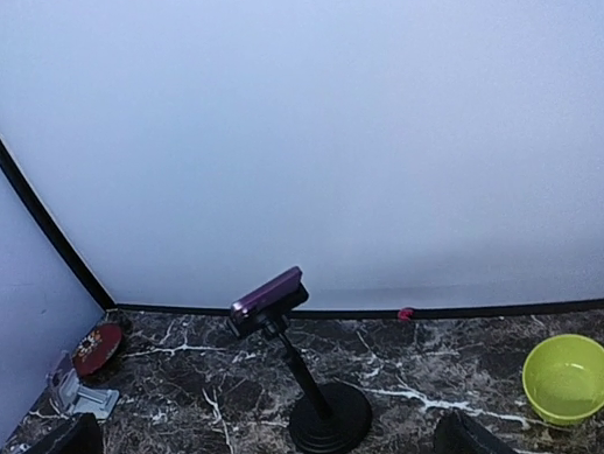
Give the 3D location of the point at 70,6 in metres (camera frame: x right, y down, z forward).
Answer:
(-0.349, -0.347, 0.481)

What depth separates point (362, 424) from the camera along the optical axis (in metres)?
0.456

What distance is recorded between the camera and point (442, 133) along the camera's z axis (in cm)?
44.2

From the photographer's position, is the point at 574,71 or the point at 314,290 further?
the point at 314,290

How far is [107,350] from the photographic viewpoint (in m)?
0.785

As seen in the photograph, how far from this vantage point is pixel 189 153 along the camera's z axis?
1.926ft

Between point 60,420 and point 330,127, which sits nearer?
point 330,127

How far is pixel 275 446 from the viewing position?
484 millimetres

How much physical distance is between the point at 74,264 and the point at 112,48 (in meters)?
0.623

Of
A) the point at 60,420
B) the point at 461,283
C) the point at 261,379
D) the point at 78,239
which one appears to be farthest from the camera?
the point at 78,239

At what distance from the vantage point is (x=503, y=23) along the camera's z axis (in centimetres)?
34.4

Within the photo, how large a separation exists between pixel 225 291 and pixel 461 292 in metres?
0.438

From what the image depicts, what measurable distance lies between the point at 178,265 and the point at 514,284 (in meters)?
0.609

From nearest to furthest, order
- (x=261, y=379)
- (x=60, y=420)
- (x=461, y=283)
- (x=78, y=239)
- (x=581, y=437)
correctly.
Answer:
(x=581, y=437) → (x=461, y=283) → (x=261, y=379) → (x=60, y=420) → (x=78, y=239)

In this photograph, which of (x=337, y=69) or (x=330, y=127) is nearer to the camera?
(x=337, y=69)

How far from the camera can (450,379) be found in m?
0.477

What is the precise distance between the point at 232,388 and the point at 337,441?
0.716ft

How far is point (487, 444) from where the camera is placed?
0.073 m

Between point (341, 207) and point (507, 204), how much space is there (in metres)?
0.226

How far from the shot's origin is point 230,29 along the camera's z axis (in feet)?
1.470

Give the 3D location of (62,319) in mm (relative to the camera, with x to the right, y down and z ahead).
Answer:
(-610, 235, 875)

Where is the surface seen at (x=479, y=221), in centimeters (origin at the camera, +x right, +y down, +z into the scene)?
(23.3, -0.9, 48.9)

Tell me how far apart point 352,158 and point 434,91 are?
137mm
